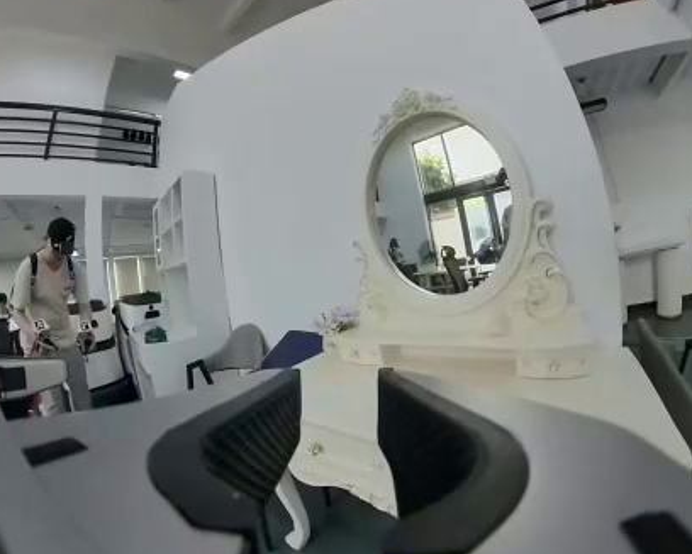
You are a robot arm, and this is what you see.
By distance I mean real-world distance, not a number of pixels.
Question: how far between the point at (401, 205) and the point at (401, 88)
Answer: 42 cm

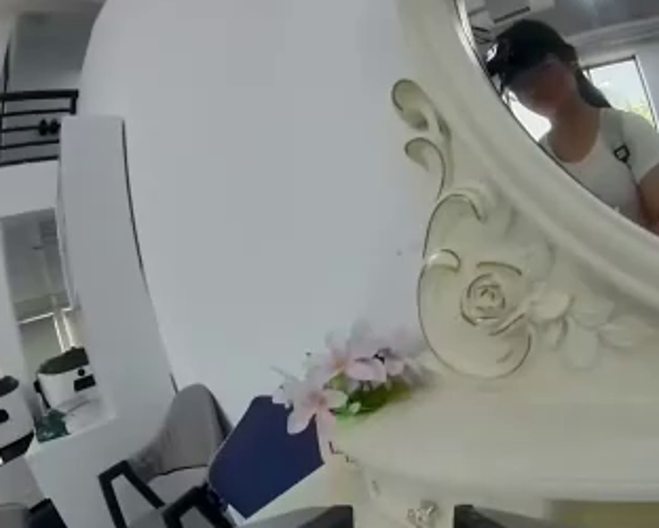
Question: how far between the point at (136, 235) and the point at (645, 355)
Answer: 149 cm

